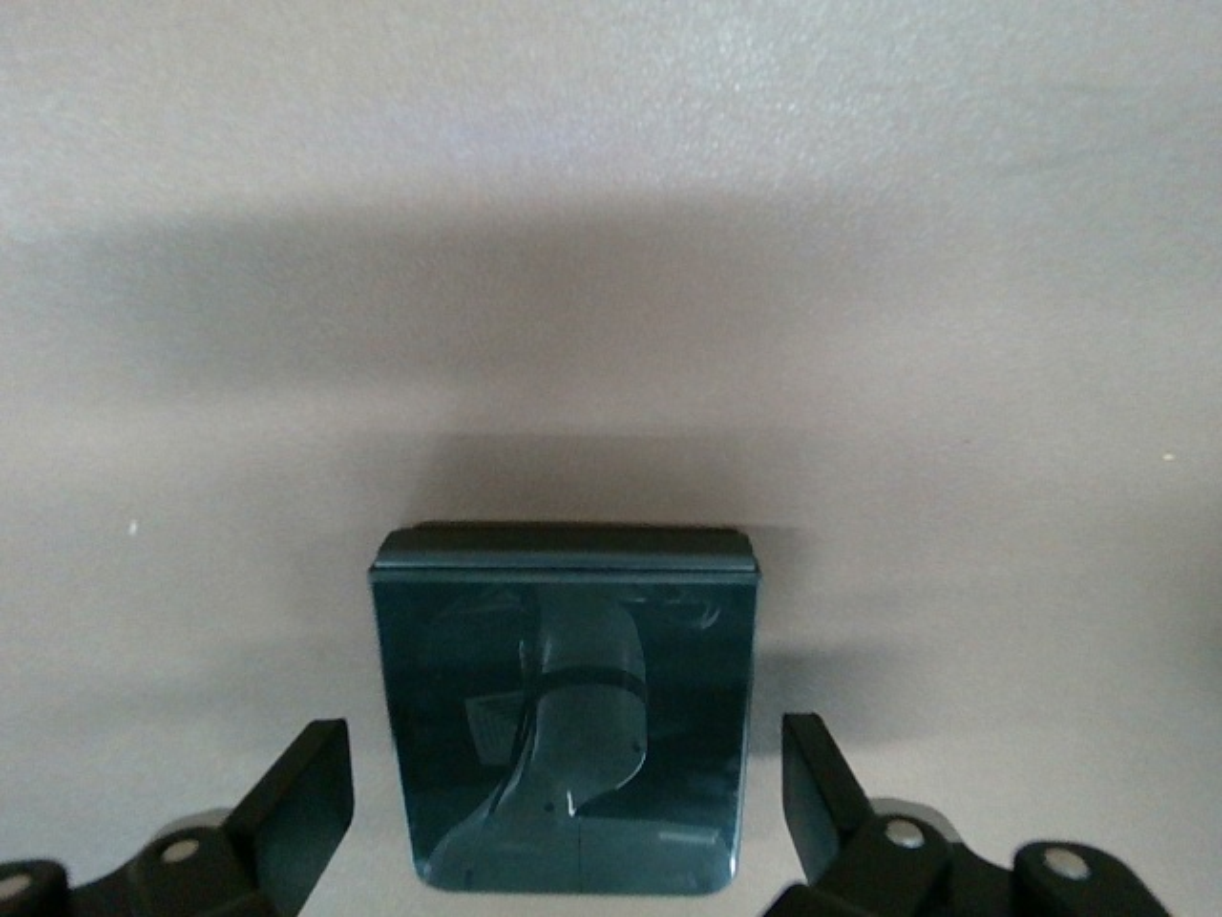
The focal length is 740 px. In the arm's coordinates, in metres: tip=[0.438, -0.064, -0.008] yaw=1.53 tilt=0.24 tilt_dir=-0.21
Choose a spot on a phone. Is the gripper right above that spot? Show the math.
Phone: pixel (564, 703)
Going straight down, the gripper lands at: (566, 730)
Offset right in the image: about 0.002 m
Offset up in the image: about 0.020 m
Image right, in the arm's axes = (cos(yaw), sin(yaw)) = (cos(1.53), sin(1.53)) = (0.041, 0.999)
Image up, in the arm's axes = (-sin(yaw), cos(yaw)) = (-0.999, 0.041)
Move = offset right * image right + offset up * image up = 0.002 * (0.041, 0.999) + 0.020 * (-0.999, 0.041) = (-0.020, 0.003) m
Goal = tip + move = (0.438, -0.064) + (-0.020, 0.003) = (0.418, -0.061) m
Distance to move = sqrt((-0.020)^2 + 0.003^2) = 0.02022 m
Lined up (within 0.02 m)? 0.02022 >= 0.02, so no
